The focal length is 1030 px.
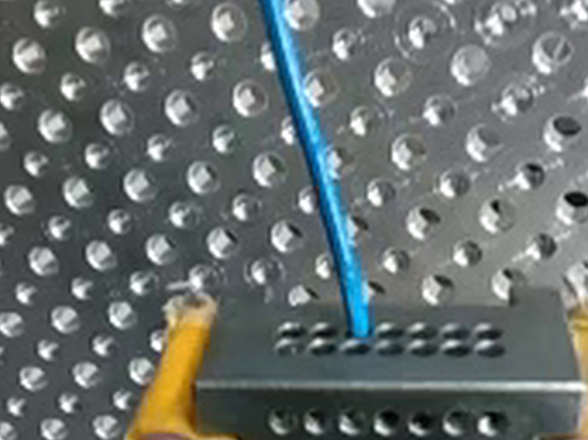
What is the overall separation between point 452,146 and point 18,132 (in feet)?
0.417

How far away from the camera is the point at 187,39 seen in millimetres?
281

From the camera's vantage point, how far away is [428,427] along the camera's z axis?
112 millimetres

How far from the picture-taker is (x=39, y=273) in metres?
0.329

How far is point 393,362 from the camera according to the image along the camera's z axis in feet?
0.373

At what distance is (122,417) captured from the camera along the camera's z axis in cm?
33.9

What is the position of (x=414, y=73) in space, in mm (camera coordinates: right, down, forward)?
(31, -37, 264)

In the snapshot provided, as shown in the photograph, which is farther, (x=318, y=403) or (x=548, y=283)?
(x=548, y=283)

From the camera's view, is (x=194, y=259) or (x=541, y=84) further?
(x=194, y=259)

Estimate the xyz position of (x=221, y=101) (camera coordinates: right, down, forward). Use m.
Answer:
(-0.019, -0.032, 0.285)

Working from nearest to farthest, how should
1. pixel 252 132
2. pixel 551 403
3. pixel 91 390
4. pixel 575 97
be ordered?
1. pixel 551 403
2. pixel 575 97
3. pixel 252 132
4. pixel 91 390

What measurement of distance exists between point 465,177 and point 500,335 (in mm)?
156

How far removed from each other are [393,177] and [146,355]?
0.104 m

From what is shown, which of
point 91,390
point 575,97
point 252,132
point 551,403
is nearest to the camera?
point 551,403

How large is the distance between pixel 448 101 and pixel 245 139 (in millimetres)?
58

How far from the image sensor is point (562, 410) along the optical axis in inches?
4.27

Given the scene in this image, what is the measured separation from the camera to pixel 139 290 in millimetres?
319

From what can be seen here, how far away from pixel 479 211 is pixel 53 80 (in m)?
0.124

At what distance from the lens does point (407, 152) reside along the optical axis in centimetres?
27.7

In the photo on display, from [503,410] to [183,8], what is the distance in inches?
7.53

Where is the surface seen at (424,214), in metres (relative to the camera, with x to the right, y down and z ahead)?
(0.036, -0.002, 0.283)

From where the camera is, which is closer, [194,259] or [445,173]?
[445,173]

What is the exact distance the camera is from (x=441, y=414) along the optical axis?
0.110 m
